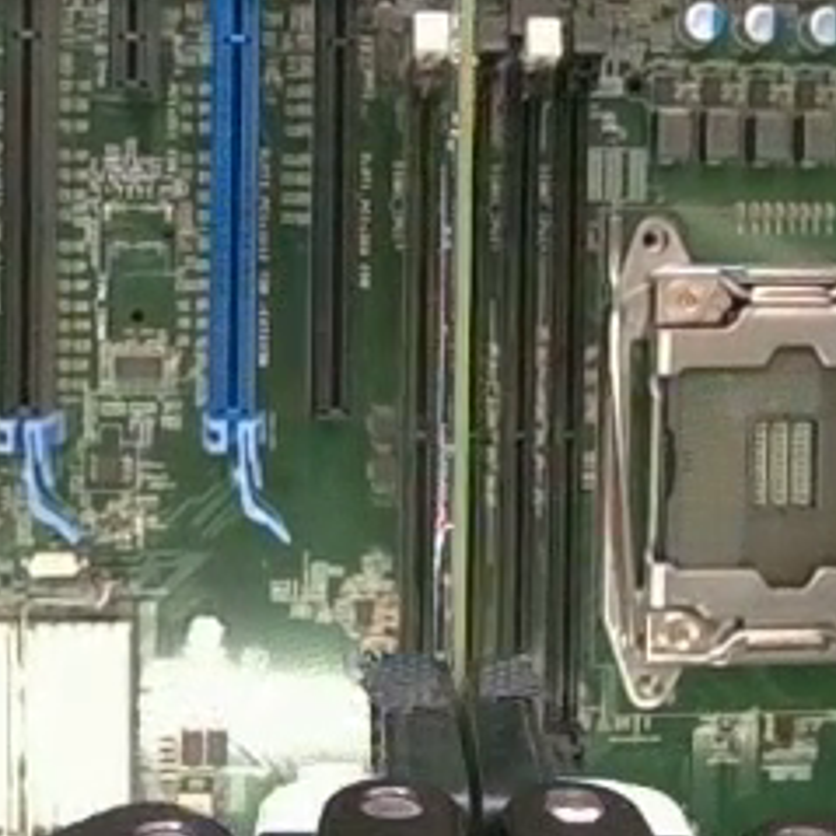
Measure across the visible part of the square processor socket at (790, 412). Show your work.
Physical span ~ 8.2 cm
Opposite edges: (790, 271), (790, 659)
Apparent span = 659 - 271 = 388 px
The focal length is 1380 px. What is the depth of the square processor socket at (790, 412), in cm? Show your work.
Distance from the camera = focal length * physical span / apparent span = 1380 * 8.2 / 388 = 29.2 cm
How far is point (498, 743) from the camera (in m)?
0.130
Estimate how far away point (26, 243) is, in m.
0.272
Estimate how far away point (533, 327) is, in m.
0.286
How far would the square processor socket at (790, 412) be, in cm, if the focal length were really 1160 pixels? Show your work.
Distance from the camera = focal length * physical span / apparent span = 1160 * 8.2 / 388 = 24.5 cm
